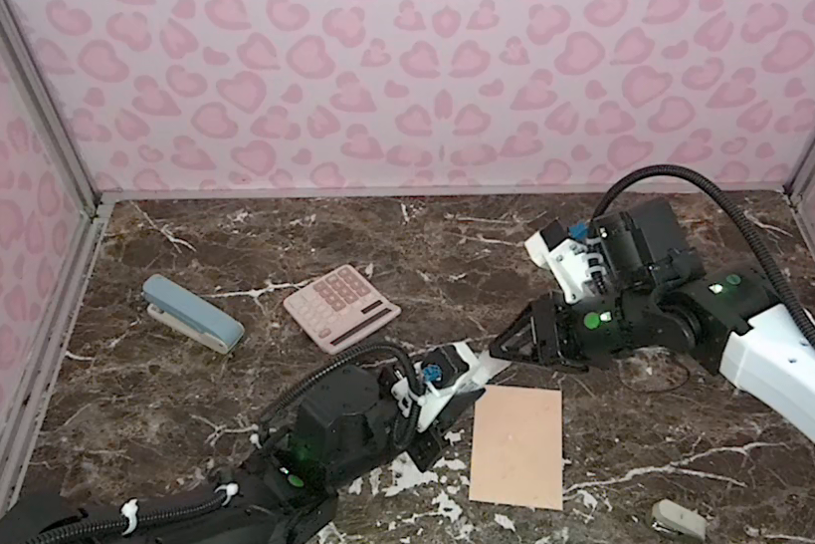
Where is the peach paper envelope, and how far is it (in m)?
(515, 458), 0.938 m
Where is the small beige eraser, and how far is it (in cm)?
(668, 514), 84.9 cm
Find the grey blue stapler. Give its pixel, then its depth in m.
(183, 311), 1.028 m
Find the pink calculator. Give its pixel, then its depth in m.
(341, 305), 1.066 m
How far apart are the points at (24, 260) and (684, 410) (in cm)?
95.9
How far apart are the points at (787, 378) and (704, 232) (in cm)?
69.9
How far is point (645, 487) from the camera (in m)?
0.91
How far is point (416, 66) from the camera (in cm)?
108.8
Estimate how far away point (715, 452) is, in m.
0.94
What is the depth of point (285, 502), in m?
0.62
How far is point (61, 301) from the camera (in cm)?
115.2
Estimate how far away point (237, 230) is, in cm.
118.8
